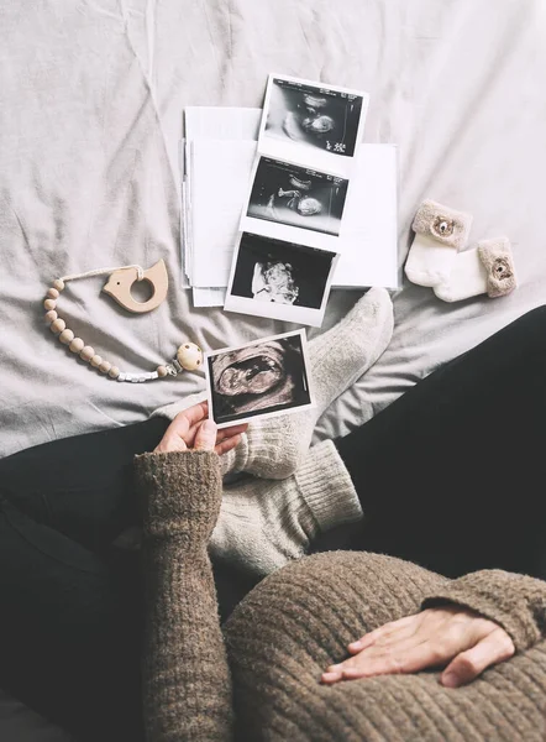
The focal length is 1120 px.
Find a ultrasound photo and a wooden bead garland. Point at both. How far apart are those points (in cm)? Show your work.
Ultrasound photo: pixel (281, 280), depth ≈ 117.0 cm
Wooden bead garland: pixel (94, 359), depth ≈ 112.3 cm
Gap in the image plane ≈ 20.5 cm
Depth gap = 117.0 - 112.3 = 4.7 cm
Total distance = √(gap in the image plane² + depth gap²) = √(20.5² + 4.7²) = 21.0 cm
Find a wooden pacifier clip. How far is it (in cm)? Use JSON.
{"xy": [129, 303], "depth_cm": 112.8}
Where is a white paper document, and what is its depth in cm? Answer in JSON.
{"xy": [355, 231], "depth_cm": 119.4}
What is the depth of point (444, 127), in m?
1.22
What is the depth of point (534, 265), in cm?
119.6
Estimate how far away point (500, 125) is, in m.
1.22
